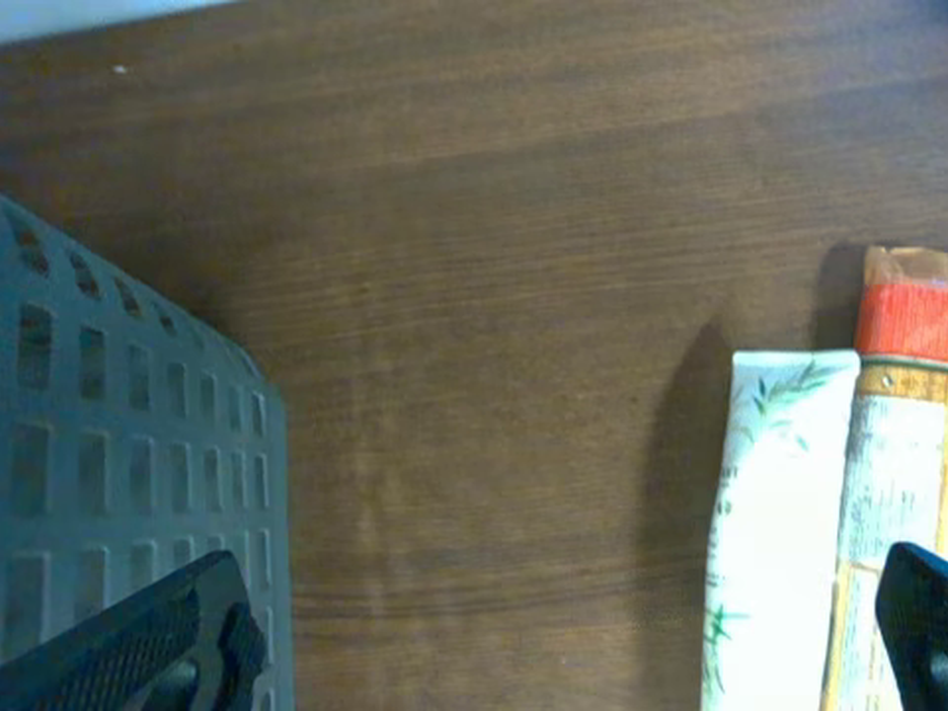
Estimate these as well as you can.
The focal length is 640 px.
Is the tube at a distance of less than 10 centimeters from the tips of the gripper fingers? -> Nope
How much does the wrist need to advance for the fingertips to be even with the grey perforated basket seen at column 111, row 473? Tell me briefly. -> Close to 10.3 centimeters.
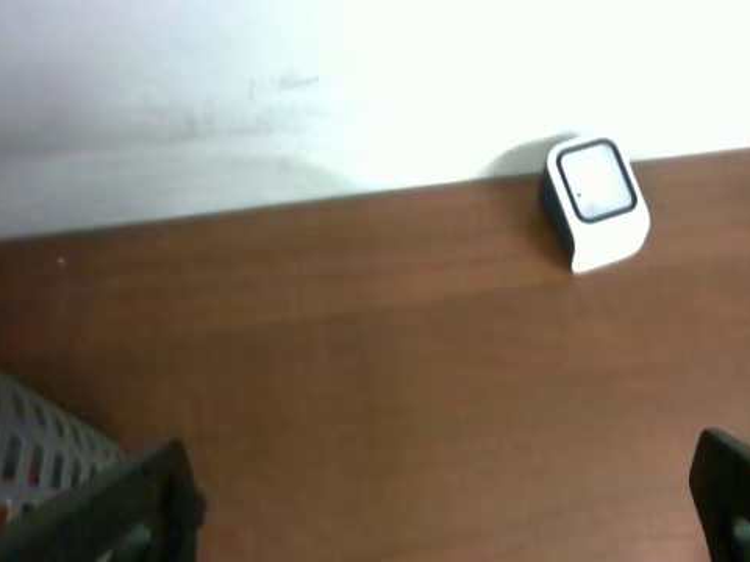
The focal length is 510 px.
Is the basket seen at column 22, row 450 at a distance of less than 25 centimeters from the tips of the gripper fingers? -> Nope
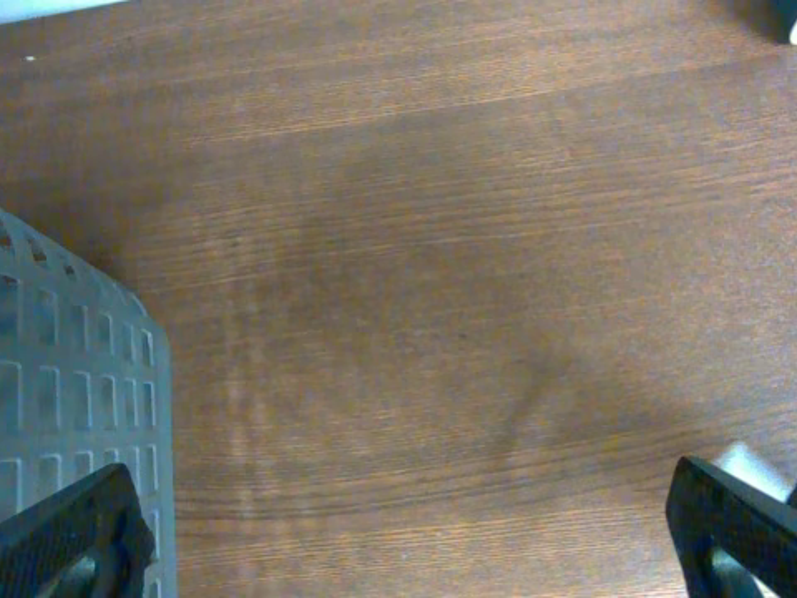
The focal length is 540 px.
Is the grey perforated basket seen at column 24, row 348 at a distance of less than 9 centimeters from the tips of the gripper fingers? -> Nope
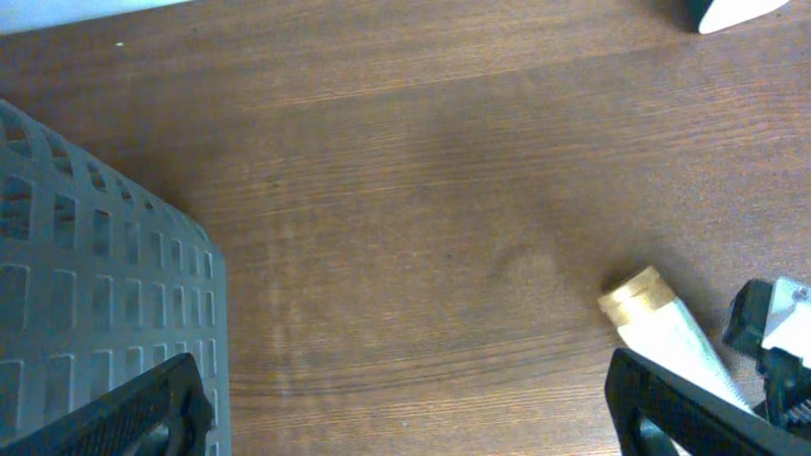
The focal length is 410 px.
Is the grey slotted basket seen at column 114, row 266 at a distance of less than 10 centimeters from the tips of the gripper fingers? -> Nope
